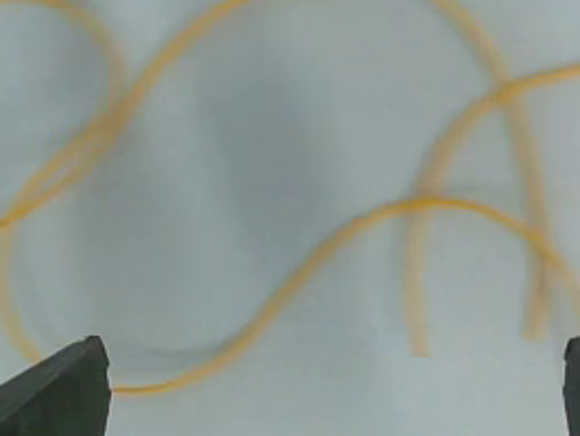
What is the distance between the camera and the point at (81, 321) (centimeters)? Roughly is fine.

25

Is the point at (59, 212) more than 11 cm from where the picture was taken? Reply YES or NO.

YES

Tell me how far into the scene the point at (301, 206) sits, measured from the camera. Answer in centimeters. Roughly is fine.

25

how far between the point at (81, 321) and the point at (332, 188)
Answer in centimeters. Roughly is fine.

8

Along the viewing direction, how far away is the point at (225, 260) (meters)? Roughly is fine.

0.25

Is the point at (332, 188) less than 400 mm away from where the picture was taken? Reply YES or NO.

YES

